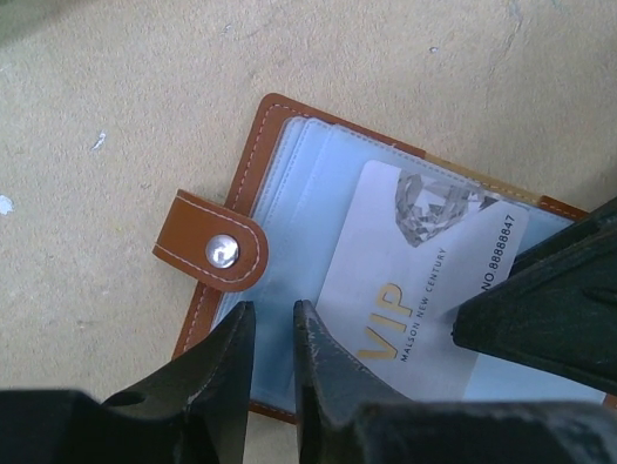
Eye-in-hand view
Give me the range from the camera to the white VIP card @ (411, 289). Looks like 15.1 centimetres.
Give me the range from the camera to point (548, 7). Looks like 16.4 centimetres.
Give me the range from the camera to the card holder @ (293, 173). Looks like 14.9 centimetres.
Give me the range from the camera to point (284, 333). Looks like 15.2 centimetres.
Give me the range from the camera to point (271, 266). Looks like 15.0 centimetres.
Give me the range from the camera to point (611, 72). Looks like 16.9 centimetres.
